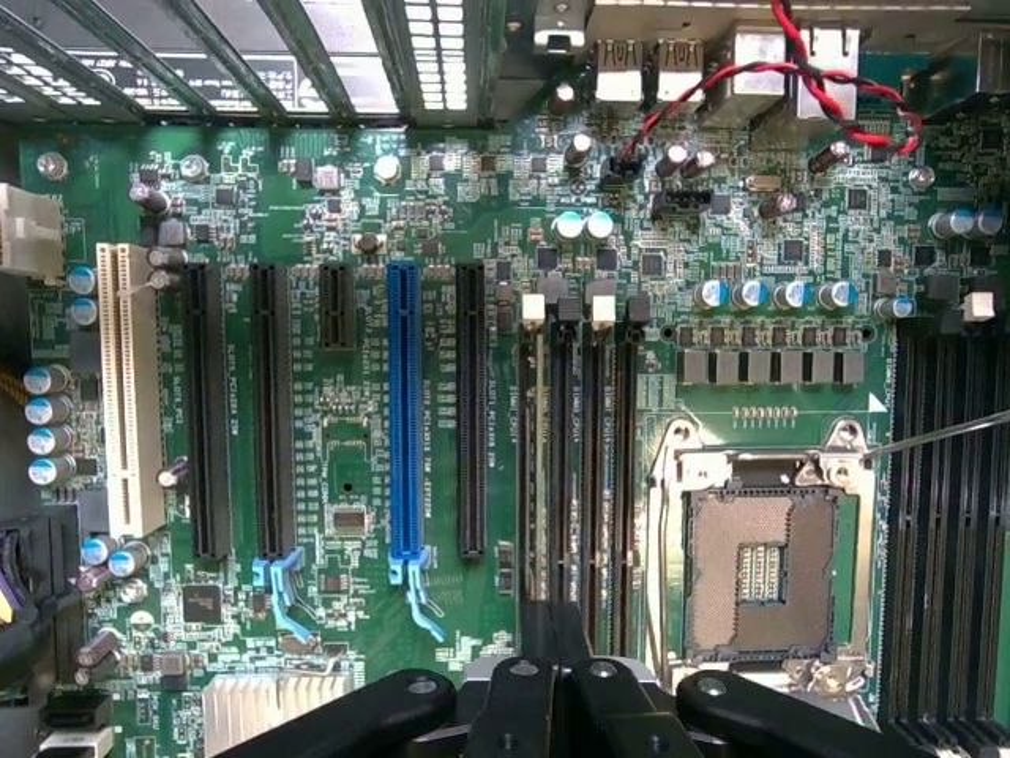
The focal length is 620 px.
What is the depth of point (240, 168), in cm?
19.1
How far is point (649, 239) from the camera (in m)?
0.199
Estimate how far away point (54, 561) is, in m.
0.186
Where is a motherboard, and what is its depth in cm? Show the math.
Location: (376, 387)
Endpoints: (36, 444), (893, 421)
Apparent span = √((893 - 36)² + (444 - 421)²) = 857 px
Physical span ≈ 27.4 cm
Depth = focal length · physical span / apparent span = 620 · 27.4 / 857 = 19.8 cm
